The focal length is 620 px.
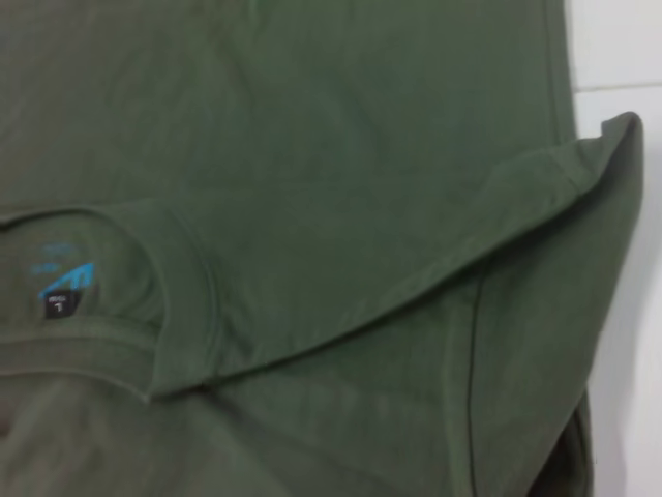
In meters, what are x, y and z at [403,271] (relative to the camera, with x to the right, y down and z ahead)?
(0.028, 0.009, 0.264)

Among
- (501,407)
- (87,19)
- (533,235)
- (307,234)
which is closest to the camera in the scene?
(501,407)

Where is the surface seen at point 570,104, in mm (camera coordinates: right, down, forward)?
(106, -67, 286)

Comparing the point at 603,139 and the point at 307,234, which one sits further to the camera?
the point at 307,234

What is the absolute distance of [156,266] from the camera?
308 mm

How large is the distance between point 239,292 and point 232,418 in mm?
58

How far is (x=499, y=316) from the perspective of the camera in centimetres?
24.1

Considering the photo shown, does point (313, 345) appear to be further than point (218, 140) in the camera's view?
No

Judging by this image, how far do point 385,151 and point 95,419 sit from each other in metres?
0.18

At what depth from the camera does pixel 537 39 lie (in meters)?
0.31

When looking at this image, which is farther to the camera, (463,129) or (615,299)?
(463,129)

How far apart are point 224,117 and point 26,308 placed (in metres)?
0.14

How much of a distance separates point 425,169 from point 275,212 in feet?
0.24

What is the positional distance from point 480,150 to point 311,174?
0.08 metres

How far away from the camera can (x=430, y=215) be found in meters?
0.28

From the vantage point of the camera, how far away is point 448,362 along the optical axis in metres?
0.24

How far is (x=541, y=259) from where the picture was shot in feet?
0.81

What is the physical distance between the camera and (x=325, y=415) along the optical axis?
24.2 centimetres

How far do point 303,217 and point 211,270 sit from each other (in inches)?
1.98

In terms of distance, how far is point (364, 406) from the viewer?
23.9 centimetres

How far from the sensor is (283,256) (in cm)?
28.9

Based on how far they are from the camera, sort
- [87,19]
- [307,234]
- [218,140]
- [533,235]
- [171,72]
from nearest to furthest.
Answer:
[533,235] → [307,234] → [218,140] → [171,72] → [87,19]

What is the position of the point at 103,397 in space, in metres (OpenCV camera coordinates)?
(-0.102, 0.064, 0.277)
